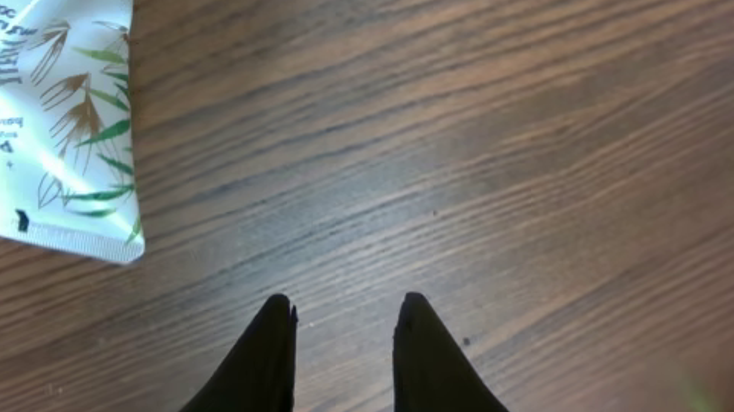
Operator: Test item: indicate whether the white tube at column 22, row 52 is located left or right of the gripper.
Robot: left
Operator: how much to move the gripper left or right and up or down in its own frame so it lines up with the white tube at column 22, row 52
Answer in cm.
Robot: left: 7.8, up: 3.9
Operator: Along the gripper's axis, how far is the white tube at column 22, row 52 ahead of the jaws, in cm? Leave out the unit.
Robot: 5.0
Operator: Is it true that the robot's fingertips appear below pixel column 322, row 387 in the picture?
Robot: no
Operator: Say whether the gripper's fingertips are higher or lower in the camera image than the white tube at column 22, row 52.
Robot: lower
